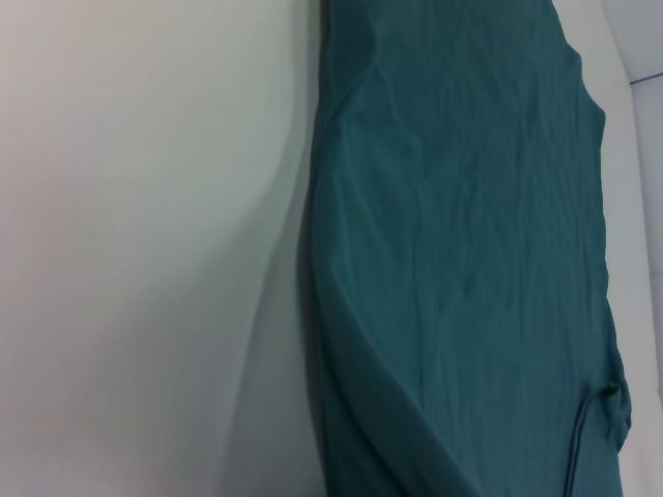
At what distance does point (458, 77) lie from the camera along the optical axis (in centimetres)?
41.3

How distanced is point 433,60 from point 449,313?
155mm

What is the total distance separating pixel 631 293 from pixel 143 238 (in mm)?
774

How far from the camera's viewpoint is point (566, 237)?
1.862 ft

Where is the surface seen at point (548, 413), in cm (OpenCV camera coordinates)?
(15.5, 11.2, 44.1)

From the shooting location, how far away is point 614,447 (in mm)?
555

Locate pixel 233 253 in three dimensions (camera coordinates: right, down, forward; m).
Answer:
(-0.030, 0.000, 0.211)

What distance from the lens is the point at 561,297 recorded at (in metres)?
0.523

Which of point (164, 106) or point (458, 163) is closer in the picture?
point (164, 106)

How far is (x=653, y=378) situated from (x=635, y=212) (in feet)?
0.821

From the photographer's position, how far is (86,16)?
17.8cm

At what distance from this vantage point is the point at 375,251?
0.278 meters

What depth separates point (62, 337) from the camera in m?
0.156

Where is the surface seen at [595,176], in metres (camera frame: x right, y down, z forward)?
(0.296, -0.083, 0.698)

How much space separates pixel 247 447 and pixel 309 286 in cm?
6.7

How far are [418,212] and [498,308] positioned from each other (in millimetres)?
114

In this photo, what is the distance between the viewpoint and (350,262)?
0.844 feet

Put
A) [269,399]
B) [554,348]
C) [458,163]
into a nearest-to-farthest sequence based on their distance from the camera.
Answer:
1. [269,399]
2. [458,163]
3. [554,348]

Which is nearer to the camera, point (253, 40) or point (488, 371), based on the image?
point (253, 40)

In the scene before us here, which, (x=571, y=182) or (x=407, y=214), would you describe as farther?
(x=571, y=182)

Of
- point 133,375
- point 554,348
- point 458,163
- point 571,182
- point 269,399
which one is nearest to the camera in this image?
point 133,375

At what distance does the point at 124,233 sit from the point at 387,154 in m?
0.158

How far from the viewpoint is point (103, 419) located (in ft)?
0.528
